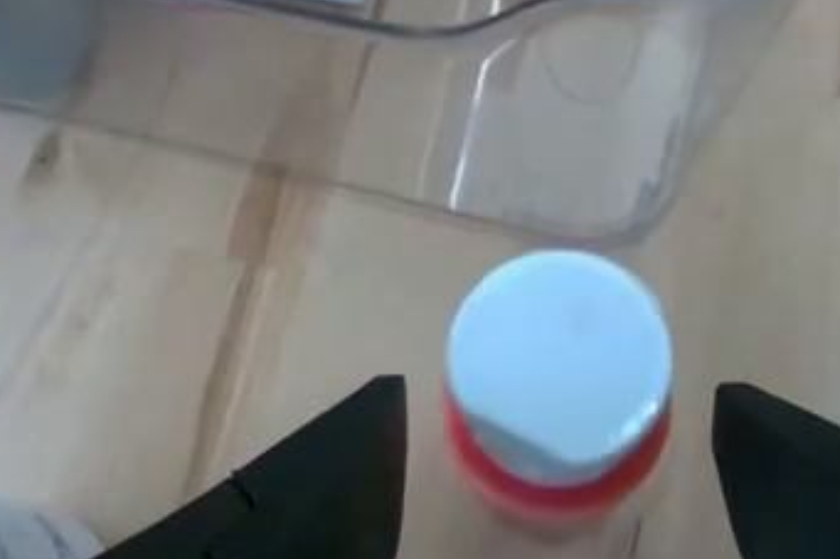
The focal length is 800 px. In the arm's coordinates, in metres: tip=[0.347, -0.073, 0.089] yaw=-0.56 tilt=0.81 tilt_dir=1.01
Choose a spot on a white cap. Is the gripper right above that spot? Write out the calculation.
White cap: pixel (557, 350)
Where the gripper would land: (563, 412)
Gap right in the picture ≈ -0.002 m
Gap up in the picture ≈ 0.003 m
Picture right, in the arm's axes = (cos(yaw), sin(yaw)) = (cos(-0.56), sin(-0.56)) = (0.847, -0.531)
Picture up, in the arm's axes = (-sin(yaw), cos(yaw)) = (0.531, 0.847)
Move = gap right × picture right + gap up × picture up = -0.002 × (0.847, -0.531) + 0.003 × (0.531, 0.847) = (0.000, 0.004) m
New position = tip + move = (0.347, -0.073) + (0.000, 0.004) = (0.347, -0.069) m
Length of the move = √(0.000² + 0.004²) = 0.004 m
Lined up (within 0.02 m)? 0.004 < 0.02, so yes
